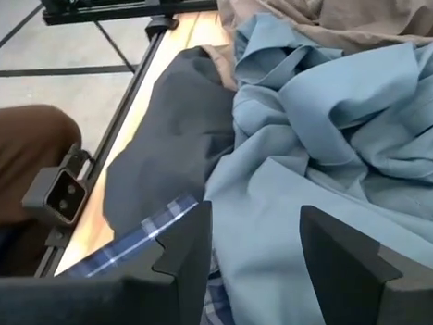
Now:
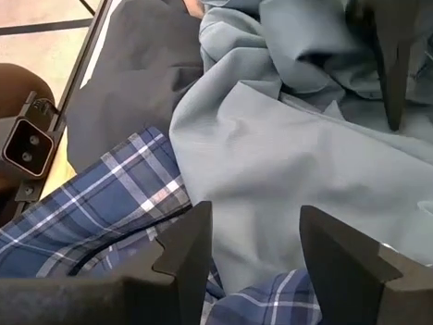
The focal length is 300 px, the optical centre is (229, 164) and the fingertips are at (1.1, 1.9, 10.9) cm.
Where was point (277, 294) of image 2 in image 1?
out of view
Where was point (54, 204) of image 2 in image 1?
[94, 263]
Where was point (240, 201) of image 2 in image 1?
[267, 276]
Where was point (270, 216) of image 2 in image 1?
[295, 293]
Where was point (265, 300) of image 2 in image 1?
out of view
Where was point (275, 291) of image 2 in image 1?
out of view
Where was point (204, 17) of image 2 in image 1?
[238, 92]
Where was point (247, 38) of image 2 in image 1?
[277, 116]
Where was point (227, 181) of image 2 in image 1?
[256, 255]
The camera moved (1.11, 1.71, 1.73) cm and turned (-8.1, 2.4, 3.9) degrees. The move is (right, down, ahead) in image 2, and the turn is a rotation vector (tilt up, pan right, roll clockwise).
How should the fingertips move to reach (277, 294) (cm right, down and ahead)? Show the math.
Same point in image 1: out of view, so can't triangulate
Depth ≈ 10.4 cm
Right of the camera = (x - centre x) * depth / focal length = (277 - 229) * 10.4 / 300 = 1.7 cm
Down from the camera = (y - centre y) * depth / focal length = (294 - 164) * 10.4 / 300 = 4.5 cm
From the fingertips = (right, down, depth) - fingertips = (1.7, 4.5, 10.4) - (1.1, 1.9, 10.9) = (0.6, 2.6, -0.5) cm
Would closing now pinch that exact spot? no
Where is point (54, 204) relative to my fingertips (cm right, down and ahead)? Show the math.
Same point in image 1: (94, 263)
Lens distortion: small
With the camera's turn undone = (94, 263) rotated by (8.1, -2.4, -3.9) degrees = (90, 228)
Shift in x = 90 - 54 = 36 px
Pixels from centre = 90 - 229 = -139 px
Depth = (focal length * move right - pixels from centre * move ahead) / shift = (300 * 1.11 - (-139) * 1.73) / 36 = (333 - (-240.47)) / 36 = 573.47 / 36 = 15.9 cm
Right of the camera = (x - centre x) * depth / focal length = (54 - 229) * 15.9 / 300 = -9.3 cm
Down from the camera = (y - centre y) * depth / focal length = (204 - 164) * 15.9 / 300 = 2.1 cm
From the fingertips = (right, down, depth) - fingertips = (-9.3, 2.1, 15.9) - (1.1, 1.9, 10.9) = (-10.4, 0.2, 5.0) cm
Would closing now pinch that exact spot? no
